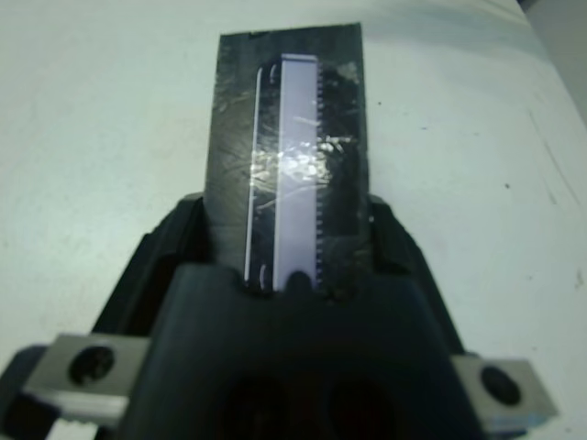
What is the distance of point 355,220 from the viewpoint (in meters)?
0.09

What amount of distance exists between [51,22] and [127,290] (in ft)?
0.59

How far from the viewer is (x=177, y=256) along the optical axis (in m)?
0.08

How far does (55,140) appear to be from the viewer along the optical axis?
12.2 centimetres

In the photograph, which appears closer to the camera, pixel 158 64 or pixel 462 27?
pixel 158 64

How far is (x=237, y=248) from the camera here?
0.09 metres

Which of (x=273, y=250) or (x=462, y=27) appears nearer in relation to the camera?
(x=273, y=250)

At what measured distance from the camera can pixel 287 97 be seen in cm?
10.5

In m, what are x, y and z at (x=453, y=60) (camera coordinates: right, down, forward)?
(0.131, -0.120, 0.199)

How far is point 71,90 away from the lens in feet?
0.44

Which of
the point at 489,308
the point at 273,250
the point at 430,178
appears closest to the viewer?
the point at 273,250

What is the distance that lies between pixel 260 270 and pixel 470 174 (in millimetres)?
142

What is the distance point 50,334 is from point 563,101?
1.142 ft

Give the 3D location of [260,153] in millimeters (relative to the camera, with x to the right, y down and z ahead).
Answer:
(-6, -25, 100)

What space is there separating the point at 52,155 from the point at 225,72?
0.09m

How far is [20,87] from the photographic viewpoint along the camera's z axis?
129 mm

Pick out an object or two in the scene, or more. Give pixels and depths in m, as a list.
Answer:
- lid (289, 137): 0.100 m

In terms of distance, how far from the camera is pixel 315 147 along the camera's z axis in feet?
0.32
